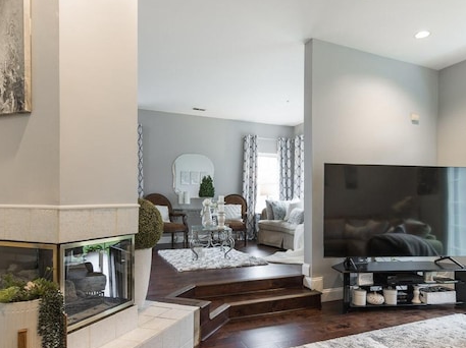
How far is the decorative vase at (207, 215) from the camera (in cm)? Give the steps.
Opposite edges: (206, 205), (207, 228)
Actual size ≈ 32.7 cm
Size in the image = sqrt((207 - 206)^2 + (228 - 205)^2) = 23 px
Focal length ≈ 320 px
Distance from the camera = focal length * actual size / size in the image = 320 * 32.7 / 23 = 455.0 cm
